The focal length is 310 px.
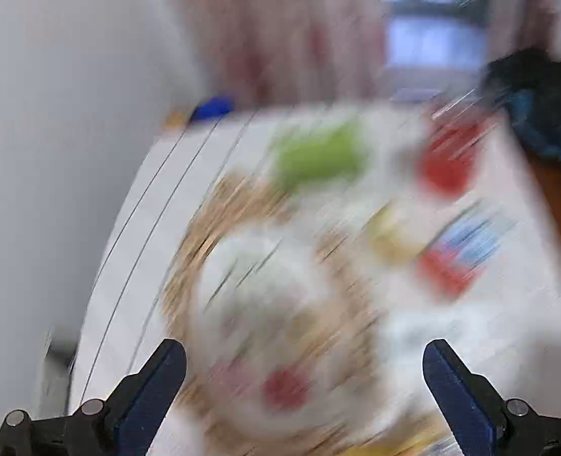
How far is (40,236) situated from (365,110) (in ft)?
1.887

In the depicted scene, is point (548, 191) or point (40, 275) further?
point (548, 191)

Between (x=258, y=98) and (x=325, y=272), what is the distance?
0.797 m

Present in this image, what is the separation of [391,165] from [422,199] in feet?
0.196

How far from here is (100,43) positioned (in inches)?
22.25

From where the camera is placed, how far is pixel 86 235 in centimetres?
56.6

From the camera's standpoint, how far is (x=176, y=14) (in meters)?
0.831

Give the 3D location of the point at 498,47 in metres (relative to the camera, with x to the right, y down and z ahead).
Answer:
(0.780, -0.693, 0.800)

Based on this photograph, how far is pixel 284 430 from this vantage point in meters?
0.214

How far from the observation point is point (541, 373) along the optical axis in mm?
181

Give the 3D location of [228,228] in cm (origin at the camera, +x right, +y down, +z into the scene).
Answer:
(-5.9, 0.0, 34.9)

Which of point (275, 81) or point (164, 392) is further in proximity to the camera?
point (275, 81)

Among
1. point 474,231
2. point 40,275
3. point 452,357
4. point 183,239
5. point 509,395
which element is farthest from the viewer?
point 40,275

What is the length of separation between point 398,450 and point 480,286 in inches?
6.47

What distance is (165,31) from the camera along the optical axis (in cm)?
86.6

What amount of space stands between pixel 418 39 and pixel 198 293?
184.9cm

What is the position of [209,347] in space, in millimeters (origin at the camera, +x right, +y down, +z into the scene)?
(-68, 111, 272)

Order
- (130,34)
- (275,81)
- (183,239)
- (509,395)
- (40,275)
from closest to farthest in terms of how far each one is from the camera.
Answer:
(509,395) → (183,239) → (40,275) → (130,34) → (275,81)

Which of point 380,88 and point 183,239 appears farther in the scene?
point 380,88

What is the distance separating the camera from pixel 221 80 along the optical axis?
99.0 centimetres

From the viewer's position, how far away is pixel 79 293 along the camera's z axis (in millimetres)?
525

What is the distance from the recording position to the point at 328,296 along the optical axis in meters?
0.278

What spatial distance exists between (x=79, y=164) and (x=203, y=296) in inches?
18.35
